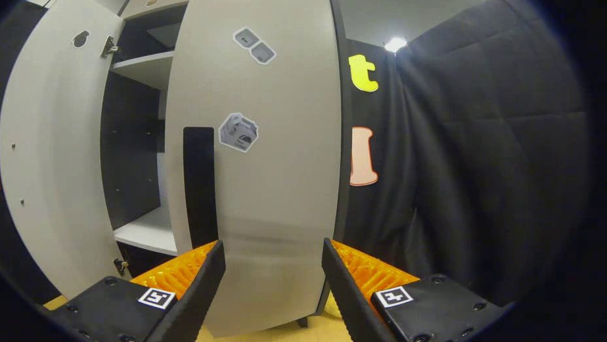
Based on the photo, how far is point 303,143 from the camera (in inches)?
12.29

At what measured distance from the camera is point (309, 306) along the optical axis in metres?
0.383

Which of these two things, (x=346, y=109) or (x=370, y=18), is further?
(x=370, y=18)

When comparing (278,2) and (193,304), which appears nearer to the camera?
(193,304)

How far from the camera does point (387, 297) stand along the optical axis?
7.1 cm

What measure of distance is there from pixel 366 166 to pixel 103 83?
42.14 inches

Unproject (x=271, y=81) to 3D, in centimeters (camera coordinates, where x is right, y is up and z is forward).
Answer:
(-4.4, 15.1, 28.5)

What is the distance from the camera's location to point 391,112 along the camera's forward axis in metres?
1.088

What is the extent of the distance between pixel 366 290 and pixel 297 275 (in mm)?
311

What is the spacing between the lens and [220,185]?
290 mm

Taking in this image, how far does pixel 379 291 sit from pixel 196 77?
33.9 centimetres

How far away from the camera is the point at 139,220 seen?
0.464 meters

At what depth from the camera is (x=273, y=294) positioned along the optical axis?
0.352 metres

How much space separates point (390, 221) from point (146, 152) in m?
1.133

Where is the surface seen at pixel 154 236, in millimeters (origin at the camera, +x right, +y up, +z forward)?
(-362, -198, 408)

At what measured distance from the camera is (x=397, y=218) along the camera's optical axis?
1.018 metres

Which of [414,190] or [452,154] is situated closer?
[452,154]
